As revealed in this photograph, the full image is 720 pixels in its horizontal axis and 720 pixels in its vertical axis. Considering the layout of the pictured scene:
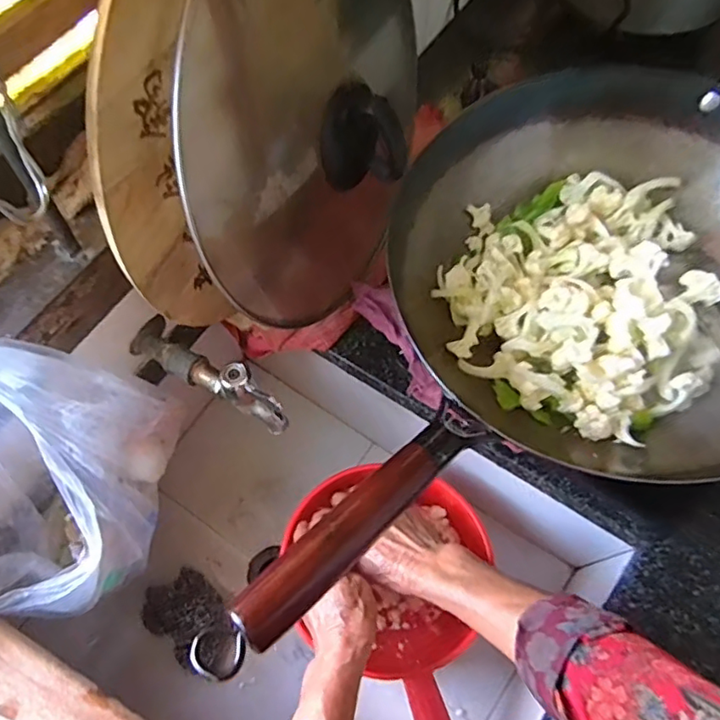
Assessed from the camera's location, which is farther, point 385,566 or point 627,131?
point 627,131

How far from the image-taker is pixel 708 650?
1.480ft

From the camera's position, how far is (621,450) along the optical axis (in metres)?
0.457

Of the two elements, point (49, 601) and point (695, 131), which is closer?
point (49, 601)

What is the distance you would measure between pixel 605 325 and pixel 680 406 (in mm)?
84

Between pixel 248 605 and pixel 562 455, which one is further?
pixel 562 455

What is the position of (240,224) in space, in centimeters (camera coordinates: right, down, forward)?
(-10.6, -11.5, 51.0)

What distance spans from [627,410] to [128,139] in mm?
396

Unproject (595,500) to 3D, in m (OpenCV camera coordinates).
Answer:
(0.199, 0.123, 0.500)

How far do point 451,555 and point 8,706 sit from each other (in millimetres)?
366

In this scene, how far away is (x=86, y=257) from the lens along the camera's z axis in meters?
0.439

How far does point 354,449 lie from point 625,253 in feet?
1.183

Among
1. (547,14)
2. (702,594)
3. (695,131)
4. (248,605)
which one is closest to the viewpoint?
(248,605)

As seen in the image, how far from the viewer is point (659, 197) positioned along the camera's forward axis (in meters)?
0.547

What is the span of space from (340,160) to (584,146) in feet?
0.719

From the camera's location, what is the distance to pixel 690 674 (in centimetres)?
32.0

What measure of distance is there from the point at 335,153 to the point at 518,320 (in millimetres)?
194

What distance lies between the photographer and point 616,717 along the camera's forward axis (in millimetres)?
318

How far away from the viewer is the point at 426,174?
0.494 m

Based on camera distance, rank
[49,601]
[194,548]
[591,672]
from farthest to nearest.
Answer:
1. [194,548]
2. [49,601]
3. [591,672]

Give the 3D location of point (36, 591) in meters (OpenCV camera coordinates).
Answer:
(-0.267, 0.191, 0.429)

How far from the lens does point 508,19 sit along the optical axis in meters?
0.818

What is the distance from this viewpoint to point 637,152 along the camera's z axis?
0.545 metres
